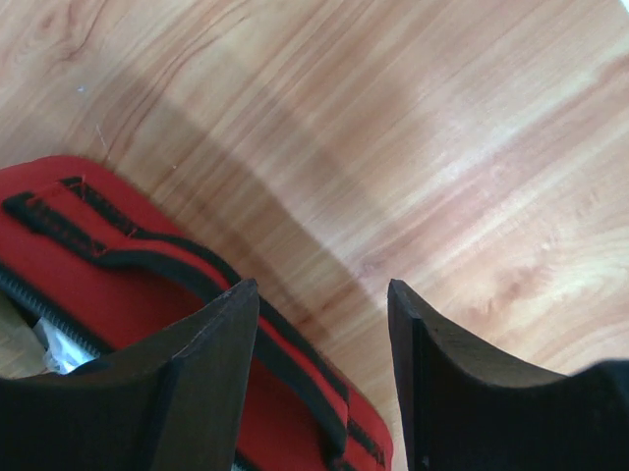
- I'd like the distance from the camera to the kit @ (44, 226).
- approx. 15.1 centimeters
- Camera-to-spot at pixel (57, 318) range?
- approx. 13.7 centimeters
- Estimate how far from the lens the spot at pixel (48, 295) is.
- approx. 13.7 centimeters
- camera to the spot at pixel (27, 420) distance pls
- approx. 4.5 centimeters
- Distance of the spot at pixel (364, 443) relative to the kit @ (44, 226)?
- approx. 16.6 centimeters
- What's the distance to the spot at pixel (572, 104) from the camera position?
- approx. 16.7 centimeters
- what depth is the spot at pixel (495, 102) at
- approx. 17.1 centimeters
- What is the direct line distance between the spot at pixel (572, 104) and the spot at pixel (495, 102)?
- approx. 3.1 centimeters
